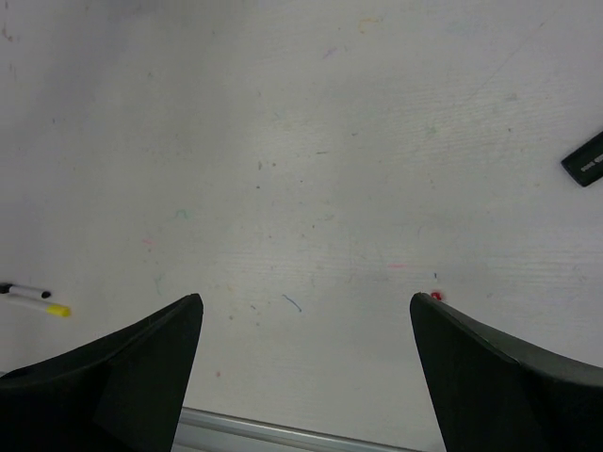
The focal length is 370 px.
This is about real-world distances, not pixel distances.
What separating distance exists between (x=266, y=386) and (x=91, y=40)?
1.384 ft

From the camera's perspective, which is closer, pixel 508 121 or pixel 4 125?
pixel 508 121

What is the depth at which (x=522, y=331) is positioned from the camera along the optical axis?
28.6 centimetres

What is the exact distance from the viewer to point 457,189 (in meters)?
0.289

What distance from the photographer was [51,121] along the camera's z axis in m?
0.446

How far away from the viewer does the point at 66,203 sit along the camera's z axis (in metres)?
0.457

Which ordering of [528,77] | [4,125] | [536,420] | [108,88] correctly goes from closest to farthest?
[536,420]
[528,77]
[108,88]
[4,125]

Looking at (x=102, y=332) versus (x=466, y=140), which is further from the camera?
(x=102, y=332)

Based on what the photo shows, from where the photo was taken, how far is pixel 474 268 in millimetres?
293

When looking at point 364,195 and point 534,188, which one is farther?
point 364,195

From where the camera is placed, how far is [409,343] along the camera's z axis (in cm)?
32.1

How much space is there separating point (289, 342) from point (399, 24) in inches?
11.69

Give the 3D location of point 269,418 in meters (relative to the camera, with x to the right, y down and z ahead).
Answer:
(-0.041, 0.197, 0.389)

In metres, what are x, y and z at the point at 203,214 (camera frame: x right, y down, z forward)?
(-0.108, -0.018, 0.382)

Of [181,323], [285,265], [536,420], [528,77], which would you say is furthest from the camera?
[285,265]

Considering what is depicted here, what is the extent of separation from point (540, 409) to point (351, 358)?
0.290 metres

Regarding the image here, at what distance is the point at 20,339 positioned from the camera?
53.5cm

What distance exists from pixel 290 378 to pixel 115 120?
13.28 inches

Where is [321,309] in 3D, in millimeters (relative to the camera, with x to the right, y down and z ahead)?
(12, 73, 348)

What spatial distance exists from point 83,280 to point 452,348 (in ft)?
1.599

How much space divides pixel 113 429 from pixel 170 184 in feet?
1.120

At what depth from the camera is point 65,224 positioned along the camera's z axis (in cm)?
46.3

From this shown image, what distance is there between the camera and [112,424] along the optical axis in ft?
0.266
